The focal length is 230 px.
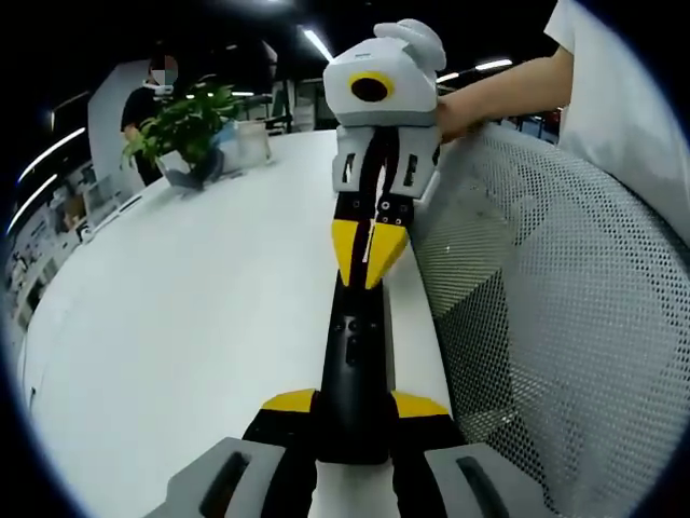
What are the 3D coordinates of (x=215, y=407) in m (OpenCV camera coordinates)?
(-0.092, 0.083, 0.110)

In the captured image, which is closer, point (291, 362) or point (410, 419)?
point (410, 419)

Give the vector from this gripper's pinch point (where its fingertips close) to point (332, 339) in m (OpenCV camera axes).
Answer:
(-0.013, -0.013, 0.014)

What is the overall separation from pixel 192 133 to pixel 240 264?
1.637ft

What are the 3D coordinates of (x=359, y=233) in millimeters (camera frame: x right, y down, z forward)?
(2, -31, 153)

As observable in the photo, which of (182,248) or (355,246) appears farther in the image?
(182,248)

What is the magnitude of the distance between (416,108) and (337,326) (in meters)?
0.152

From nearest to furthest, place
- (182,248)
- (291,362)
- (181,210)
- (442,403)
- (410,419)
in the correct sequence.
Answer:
(410,419)
(442,403)
(291,362)
(182,248)
(181,210)

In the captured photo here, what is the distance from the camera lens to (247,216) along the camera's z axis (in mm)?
300

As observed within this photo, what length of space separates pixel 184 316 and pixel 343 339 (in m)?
0.150

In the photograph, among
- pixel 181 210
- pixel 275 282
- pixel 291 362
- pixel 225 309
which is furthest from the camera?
pixel 181 210

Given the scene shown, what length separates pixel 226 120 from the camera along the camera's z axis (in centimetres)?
42.7

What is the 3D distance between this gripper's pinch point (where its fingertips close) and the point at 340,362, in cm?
0.8

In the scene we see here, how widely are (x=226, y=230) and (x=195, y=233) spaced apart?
2.43 inches

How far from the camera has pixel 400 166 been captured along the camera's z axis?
14.0 cm

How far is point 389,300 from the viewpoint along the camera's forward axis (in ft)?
0.595

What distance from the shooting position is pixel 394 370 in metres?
0.137

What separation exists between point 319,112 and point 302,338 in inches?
244.92

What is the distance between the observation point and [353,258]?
0.505 ft

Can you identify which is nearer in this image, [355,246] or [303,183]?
[355,246]

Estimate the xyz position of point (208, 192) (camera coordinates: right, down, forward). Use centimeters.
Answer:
(-33.9, -19.9, 41.3)

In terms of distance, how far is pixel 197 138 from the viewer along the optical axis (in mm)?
400

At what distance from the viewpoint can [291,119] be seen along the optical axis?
1382mm

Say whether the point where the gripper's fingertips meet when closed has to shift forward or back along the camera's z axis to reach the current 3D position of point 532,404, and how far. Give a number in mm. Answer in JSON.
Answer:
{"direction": "back", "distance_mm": 36}

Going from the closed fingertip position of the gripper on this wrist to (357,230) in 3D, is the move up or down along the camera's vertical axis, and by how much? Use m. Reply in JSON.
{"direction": "up", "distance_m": 0.084}

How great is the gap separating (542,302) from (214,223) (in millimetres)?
392

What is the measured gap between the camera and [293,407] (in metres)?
0.083
